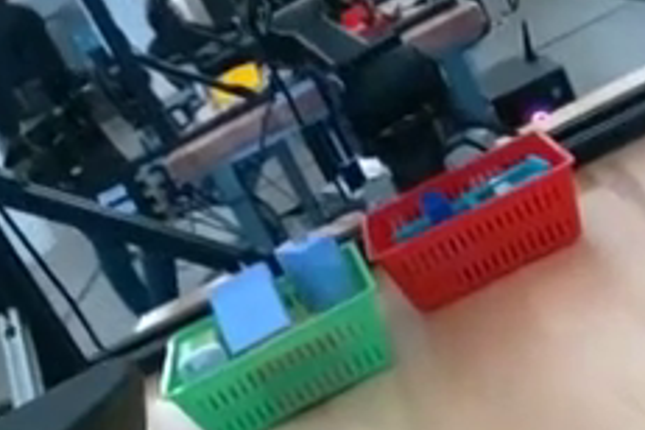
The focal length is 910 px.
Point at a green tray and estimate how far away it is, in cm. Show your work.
Position in the image: (330, 350)
Edges: (180, 404), (379, 301)
Size in the image = √((379 − 180)² + (404 − 301)²) = 224 px
Physical size ≈ 14.1 cm
Distance from the camera = focal length × physical size ÷ size in the image = 910 × 14.1 ÷ 224 = 57.3 cm
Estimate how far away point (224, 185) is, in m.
2.120
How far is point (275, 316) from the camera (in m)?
0.597
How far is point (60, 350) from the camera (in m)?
0.799
